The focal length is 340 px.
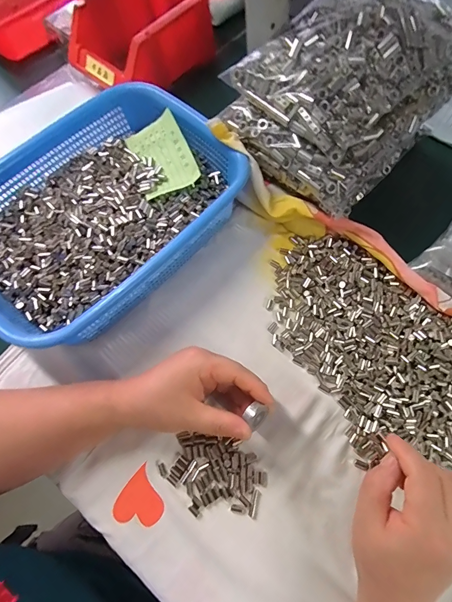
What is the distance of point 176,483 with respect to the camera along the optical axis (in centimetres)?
29.8

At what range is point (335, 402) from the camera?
12.35 inches

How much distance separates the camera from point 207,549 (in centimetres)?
27.5

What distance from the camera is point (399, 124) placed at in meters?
0.32

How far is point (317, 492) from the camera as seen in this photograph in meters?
0.29

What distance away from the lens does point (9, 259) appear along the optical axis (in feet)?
1.17

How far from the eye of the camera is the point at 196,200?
38.1 centimetres

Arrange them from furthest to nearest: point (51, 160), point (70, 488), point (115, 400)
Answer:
1. point (51, 160)
2. point (70, 488)
3. point (115, 400)

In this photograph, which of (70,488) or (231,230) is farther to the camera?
(231,230)

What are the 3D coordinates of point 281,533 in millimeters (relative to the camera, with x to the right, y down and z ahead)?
(49, 202, 275)

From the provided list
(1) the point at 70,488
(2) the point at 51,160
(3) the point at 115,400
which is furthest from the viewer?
(2) the point at 51,160

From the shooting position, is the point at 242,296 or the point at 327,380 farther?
the point at 242,296

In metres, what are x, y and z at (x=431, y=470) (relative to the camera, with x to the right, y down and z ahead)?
(0.140, 0.115, 0.210)

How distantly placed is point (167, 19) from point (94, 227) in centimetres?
27.4

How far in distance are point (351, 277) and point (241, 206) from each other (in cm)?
15.6

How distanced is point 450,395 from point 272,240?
24.2cm

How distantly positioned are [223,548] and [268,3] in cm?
47.8

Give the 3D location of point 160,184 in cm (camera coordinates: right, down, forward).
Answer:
(-7.0, -12.7, 38.7)

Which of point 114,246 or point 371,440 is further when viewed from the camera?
point 114,246

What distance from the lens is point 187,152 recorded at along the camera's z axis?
1.277ft

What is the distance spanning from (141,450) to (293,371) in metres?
0.16

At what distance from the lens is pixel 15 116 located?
47.8 centimetres

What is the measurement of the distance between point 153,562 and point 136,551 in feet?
0.06
